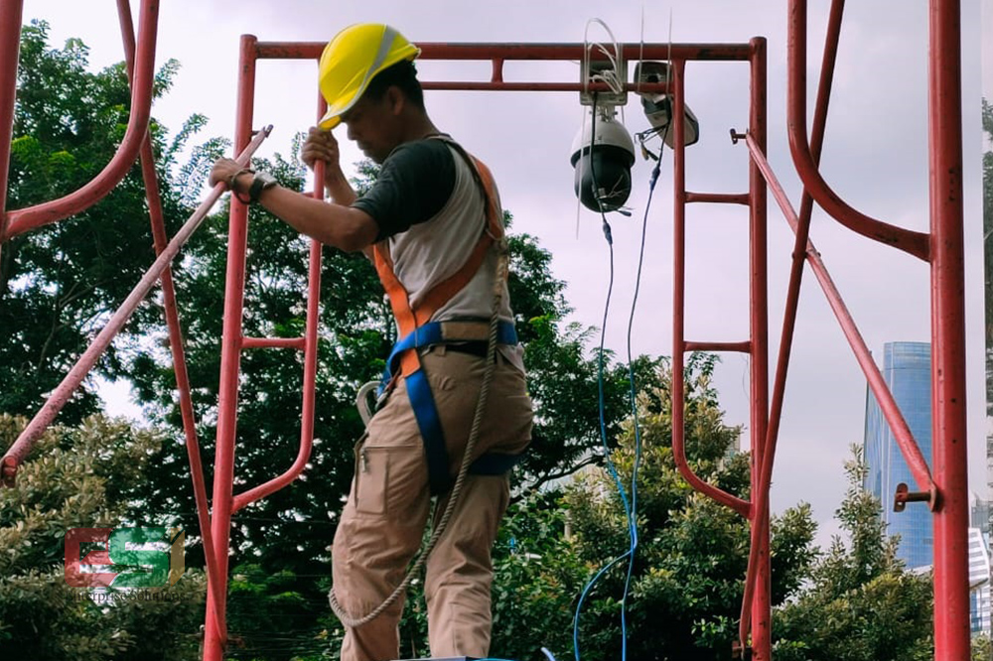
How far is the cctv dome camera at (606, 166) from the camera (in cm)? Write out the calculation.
Opposite edges: (605, 109), (591, 211)
Real span ≈ 36.0 cm
Span in pixels = √((605 - 591)² + (211 - 109)²) = 103 px
Focal length ≈ 1240 px
Distance from the camera = focal length × real span / span in pixels = 1240 × 36.0 / 103 = 433.4 cm
